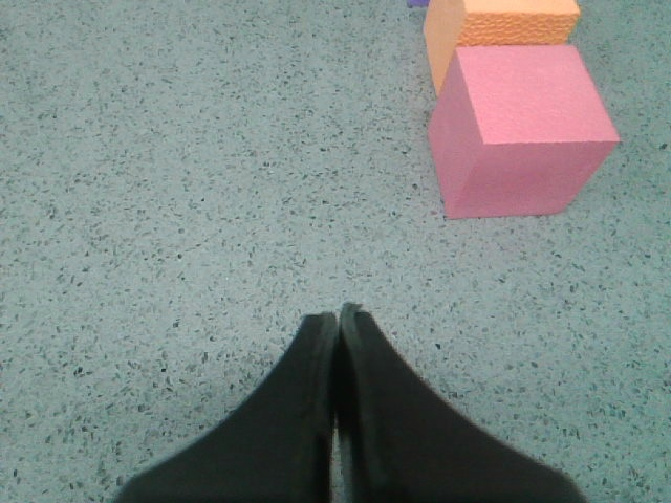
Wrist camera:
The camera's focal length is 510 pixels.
How far into the scene is the spot at pixel <460, 401>, counting from the camera?
approximately 21.5 cm
Depth to the spot at pixel <494, 254>, please.
approximately 25.2 cm
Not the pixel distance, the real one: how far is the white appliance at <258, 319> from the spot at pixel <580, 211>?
no white appliance visible
What is the depth value of the orange block at <504, 27>?
approximately 26.1 cm
Locate a pink block with one point.
<519, 131>
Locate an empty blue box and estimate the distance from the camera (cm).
no empty blue box in this image
